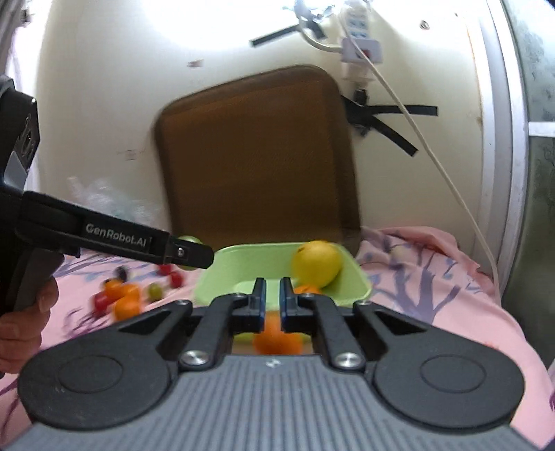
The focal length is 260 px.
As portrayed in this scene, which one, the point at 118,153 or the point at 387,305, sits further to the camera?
the point at 118,153

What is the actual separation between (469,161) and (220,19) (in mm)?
564

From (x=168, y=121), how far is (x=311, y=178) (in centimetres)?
31.7

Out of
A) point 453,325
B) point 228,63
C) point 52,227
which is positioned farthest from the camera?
point 228,63

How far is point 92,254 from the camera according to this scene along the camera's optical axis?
0.494 m

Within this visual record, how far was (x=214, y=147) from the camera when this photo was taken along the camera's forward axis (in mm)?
466

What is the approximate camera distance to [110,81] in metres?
0.504

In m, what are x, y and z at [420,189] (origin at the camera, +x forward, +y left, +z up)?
(0.407, -0.266, 0.060)

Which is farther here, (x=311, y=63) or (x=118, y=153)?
(x=118, y=153)

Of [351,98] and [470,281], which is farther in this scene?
[351,98]

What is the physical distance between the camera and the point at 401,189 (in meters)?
0.416

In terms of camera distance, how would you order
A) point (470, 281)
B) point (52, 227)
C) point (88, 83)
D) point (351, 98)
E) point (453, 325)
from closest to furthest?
point (52, 227)
point (453, 325)
point (470, 281)
point (351, 98)
point (88, 83)

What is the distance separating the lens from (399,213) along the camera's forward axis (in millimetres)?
427

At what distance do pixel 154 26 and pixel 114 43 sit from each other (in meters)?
0.148

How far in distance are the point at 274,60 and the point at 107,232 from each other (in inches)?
17.10

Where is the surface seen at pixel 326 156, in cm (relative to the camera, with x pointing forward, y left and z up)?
(41.6, -9.0, 11.2)

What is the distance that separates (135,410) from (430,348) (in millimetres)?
71

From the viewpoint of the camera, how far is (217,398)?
4.4 cm

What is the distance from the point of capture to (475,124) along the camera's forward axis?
1.125 feet

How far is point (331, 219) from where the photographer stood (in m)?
0.442

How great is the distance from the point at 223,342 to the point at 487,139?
518 millimetres

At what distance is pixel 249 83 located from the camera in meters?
0.419

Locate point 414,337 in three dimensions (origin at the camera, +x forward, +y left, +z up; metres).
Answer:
(0.060, -0.040, -0.032)
